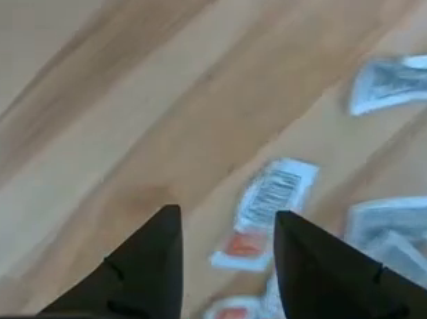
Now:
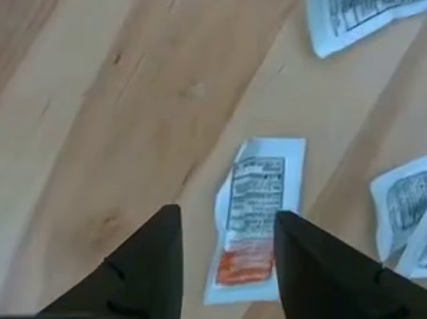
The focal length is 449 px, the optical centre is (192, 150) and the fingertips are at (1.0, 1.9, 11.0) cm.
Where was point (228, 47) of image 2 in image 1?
[290, 91]
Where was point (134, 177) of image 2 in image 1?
[189, 165]
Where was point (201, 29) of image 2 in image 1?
[275, 74]
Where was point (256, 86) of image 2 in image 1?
[299, 122]
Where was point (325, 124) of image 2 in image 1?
[336, 160]
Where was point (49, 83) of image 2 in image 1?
[150, 86]
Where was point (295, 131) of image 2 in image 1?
[314, 160]
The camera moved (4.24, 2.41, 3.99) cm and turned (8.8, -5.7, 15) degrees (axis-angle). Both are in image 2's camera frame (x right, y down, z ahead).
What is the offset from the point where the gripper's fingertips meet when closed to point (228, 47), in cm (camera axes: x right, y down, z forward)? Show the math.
In image 1: (290, 91)
Lens distortion: small
With the camera's turn undone = (290, 91) rotated by (-8.8, 5.7, -15) degrees = (326, 129)
Disparity in x = 326 - 228 = 98 px
Pixels from centre = 326 - 192 = 134 px
Depth = (focal length · move right - pixels from centre · move ahead) / disparity = (449 · 4.24 - 134 · 3.99) / 98 = (1903.76 - 534.66) / 98 = 1369.1 / 98 = 14.0 cm
Right of the camera = (x - centre x) · depth / focal length = (228 - 192) · 14.0 / 449 = 1.1 cm
Down from the camera = (y - centre y) · depth / focal length = (47 - 150) · 14.0 / 449 = -3.2 cm
From the fingertips = (right, down, depth) - fingertips = (1.1, -3.2, 14.0) - (1.0, 1.9, 11.0) = (0.1, -5.1, 3.0) cm
Between the fingers? no
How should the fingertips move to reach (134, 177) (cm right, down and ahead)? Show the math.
In image 1: (189, 165)
Lens distortion: small
With the camera's turn undone = (189, 165) rotated by (-8.8, 5.7, -15) degrees = (247, 229)
Disparity in x = 247 - 134 = 113 px
Pixels from centre = 247 - 192 = 55 px
Depth = (focal length · move right - pixels from centre · move ahead) / disparity = (449 · 4.24 - 55 · 3.99) / 113 = (1903.76 - 219.45) / 113 = 1684.31 / 113 = 14.9 cm
Right of the camera = (x - centre x) · depth / focal length = (134 - 192) · 14.9 / 449 = -1.9 cm
Down from the camera = (y - centre y) · depth / focal length = (177 - 150) · 14.9 / 449 = 0.9 cm
From the fingertips = (right, down, depth) - fingertips = (-1.9, 0.9, 14.9) - (1.0, 1.9, 11.0) = (-2.9, -1.0, 3.9) cm
Between the fingers? no
